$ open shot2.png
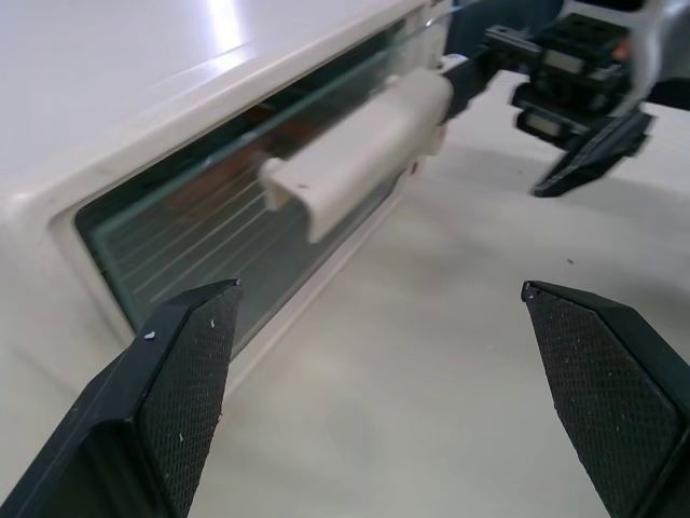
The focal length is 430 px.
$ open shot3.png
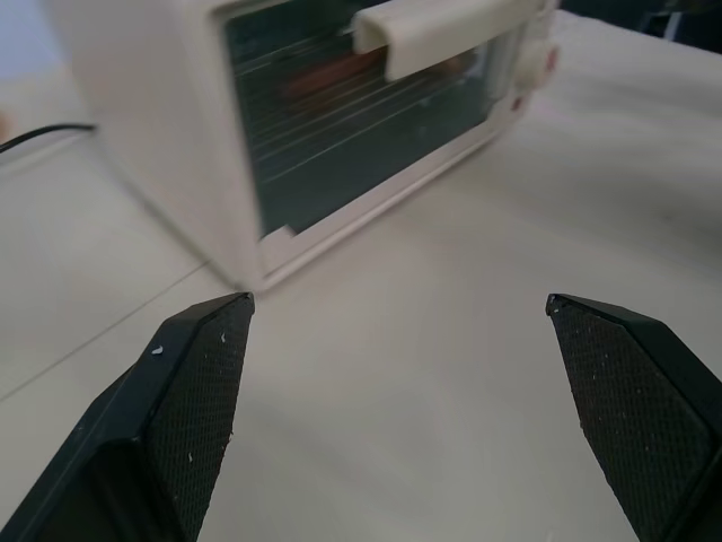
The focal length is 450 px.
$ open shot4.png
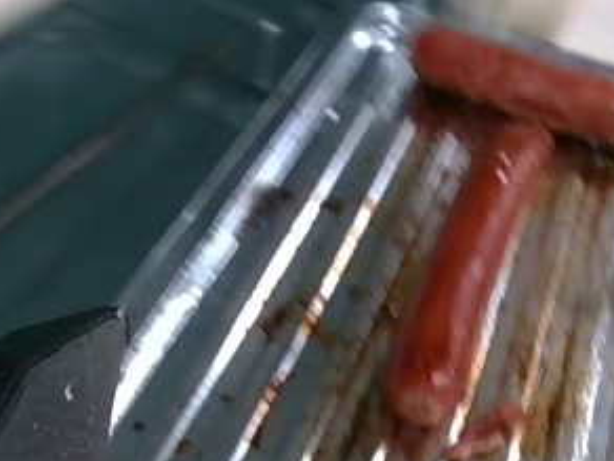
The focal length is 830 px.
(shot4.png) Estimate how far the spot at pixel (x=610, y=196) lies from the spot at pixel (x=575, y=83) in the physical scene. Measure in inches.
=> 1.5 inches
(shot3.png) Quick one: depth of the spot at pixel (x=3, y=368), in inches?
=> 10.3 inches
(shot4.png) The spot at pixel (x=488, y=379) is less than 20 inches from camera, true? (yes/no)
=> Yes
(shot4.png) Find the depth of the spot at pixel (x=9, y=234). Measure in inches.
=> 10.3 inches
